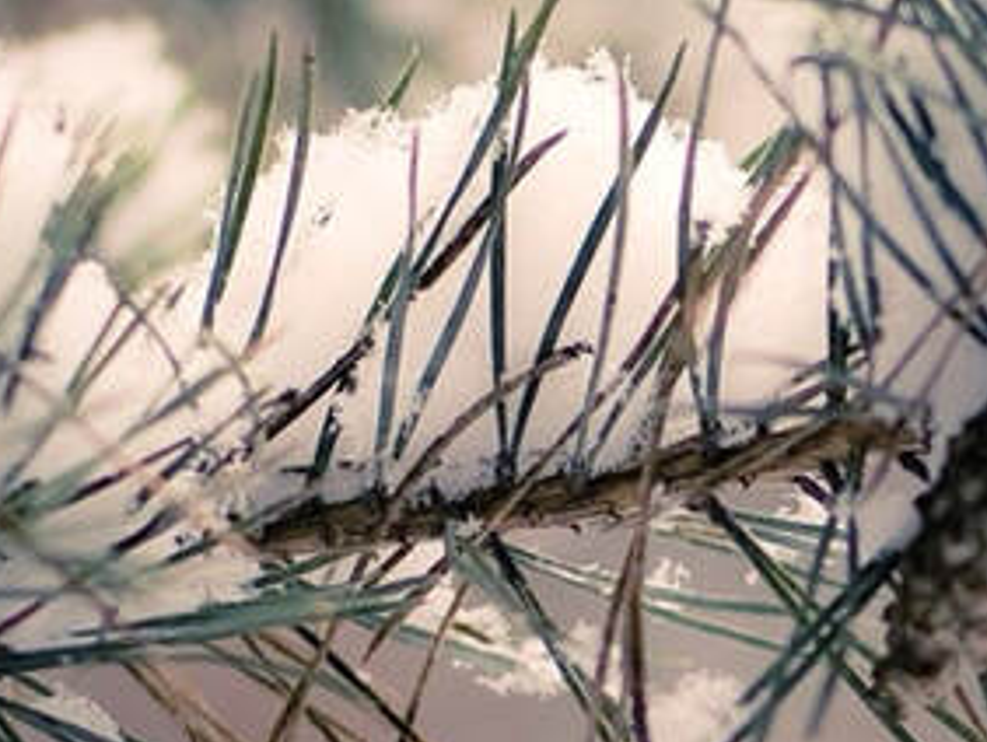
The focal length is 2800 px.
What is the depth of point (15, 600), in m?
0.362
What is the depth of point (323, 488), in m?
0.402
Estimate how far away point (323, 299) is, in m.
0.416
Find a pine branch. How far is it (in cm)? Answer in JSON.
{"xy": [575, 491], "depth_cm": 39.2}
